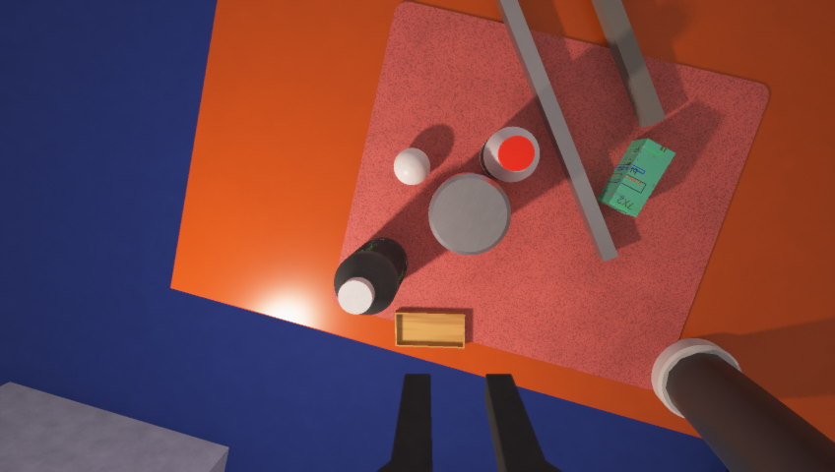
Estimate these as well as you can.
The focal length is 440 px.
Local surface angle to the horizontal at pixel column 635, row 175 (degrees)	0°
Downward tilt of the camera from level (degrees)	80°
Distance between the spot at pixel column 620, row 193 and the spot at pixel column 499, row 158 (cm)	15.1cm
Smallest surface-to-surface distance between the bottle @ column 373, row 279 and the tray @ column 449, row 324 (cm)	2.9cm
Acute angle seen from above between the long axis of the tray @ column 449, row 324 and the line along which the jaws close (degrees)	0°
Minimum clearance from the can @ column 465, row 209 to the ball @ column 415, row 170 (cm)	1.8cm
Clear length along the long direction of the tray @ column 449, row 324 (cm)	7.8cm
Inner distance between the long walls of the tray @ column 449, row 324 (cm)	3.8cm
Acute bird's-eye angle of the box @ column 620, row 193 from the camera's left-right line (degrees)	63°
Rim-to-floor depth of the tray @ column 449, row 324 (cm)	0.8cm
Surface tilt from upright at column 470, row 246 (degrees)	89°
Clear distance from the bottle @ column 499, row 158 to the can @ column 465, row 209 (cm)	0.4cm
